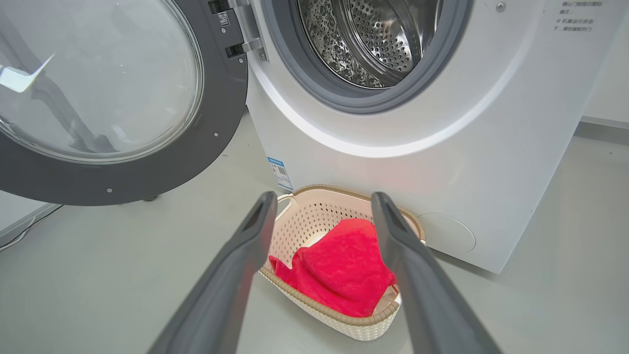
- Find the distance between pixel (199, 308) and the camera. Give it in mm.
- Close to 65 mm.
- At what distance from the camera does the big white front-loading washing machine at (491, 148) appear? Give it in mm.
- I'd estimate 309 mm.
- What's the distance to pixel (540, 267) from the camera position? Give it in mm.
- 440 mm, roughly.
